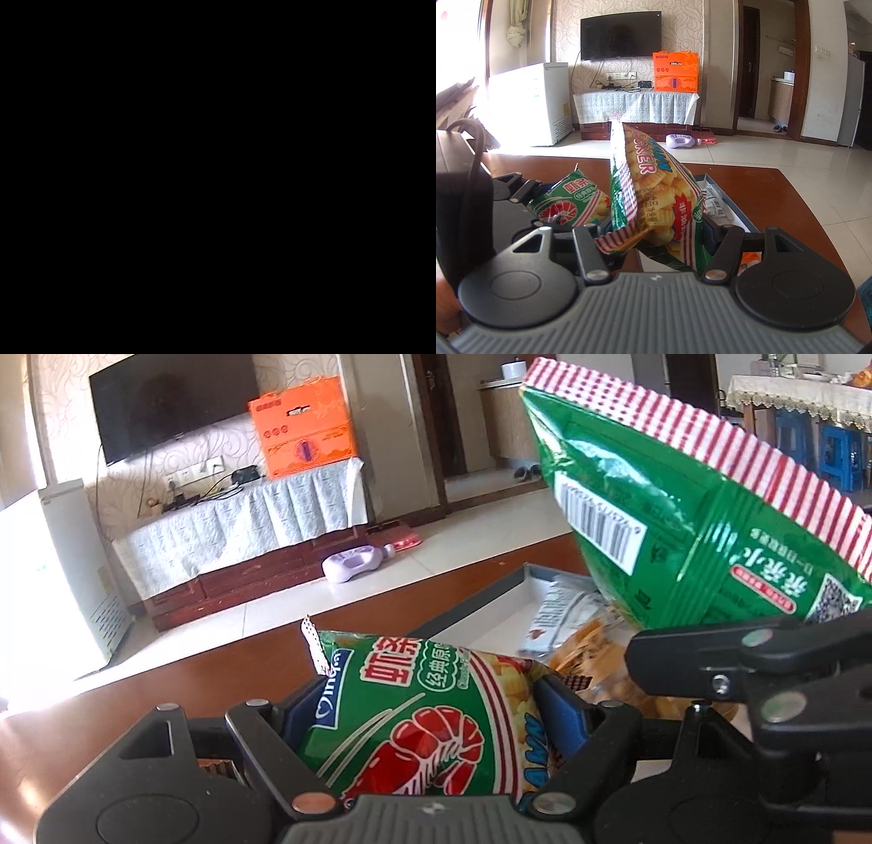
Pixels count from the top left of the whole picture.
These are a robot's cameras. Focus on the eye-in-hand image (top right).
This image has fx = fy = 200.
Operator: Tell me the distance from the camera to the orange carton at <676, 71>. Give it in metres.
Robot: 1.66 meters.
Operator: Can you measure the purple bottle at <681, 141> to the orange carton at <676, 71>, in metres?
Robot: 0.65 meters.
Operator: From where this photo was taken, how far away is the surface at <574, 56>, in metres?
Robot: 2.05 meters.
